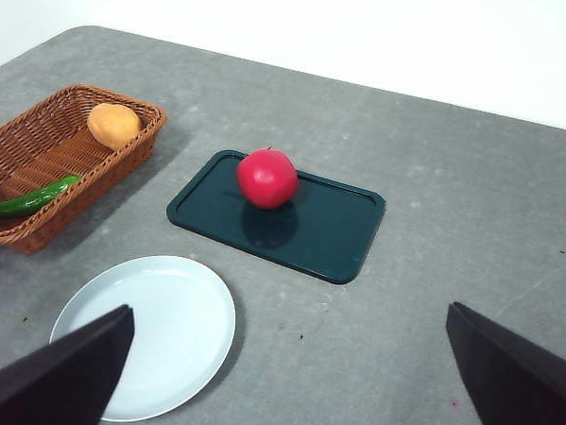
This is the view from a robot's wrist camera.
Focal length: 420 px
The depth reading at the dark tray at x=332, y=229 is fifty-five centimetres.
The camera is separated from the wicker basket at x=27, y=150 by sixty-three centimetres.
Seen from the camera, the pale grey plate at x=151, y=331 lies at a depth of forty-five centimetres.
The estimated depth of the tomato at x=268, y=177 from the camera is fifty-three centimetres.
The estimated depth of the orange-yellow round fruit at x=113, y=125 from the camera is sixty centimetres.
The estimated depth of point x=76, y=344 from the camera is ten centimetres.
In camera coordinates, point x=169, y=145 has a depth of sixty-eight centimetres.
